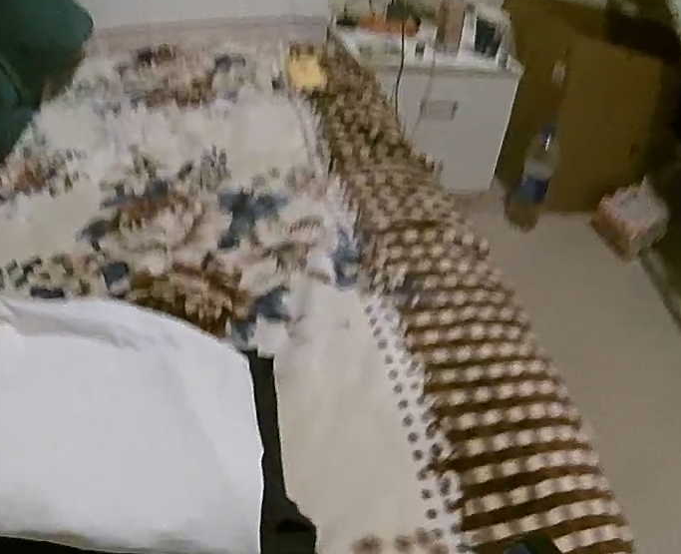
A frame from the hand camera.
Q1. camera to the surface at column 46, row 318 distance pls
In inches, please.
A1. 17.7 inches

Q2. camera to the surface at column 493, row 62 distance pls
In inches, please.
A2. 63.6 inches

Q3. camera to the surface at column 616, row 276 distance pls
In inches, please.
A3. 71.2 inches

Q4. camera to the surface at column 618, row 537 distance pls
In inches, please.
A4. 21.1 inches

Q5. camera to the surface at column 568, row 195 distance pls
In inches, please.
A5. 74.1 inches

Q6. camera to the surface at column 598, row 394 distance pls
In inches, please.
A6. 56.3 inches

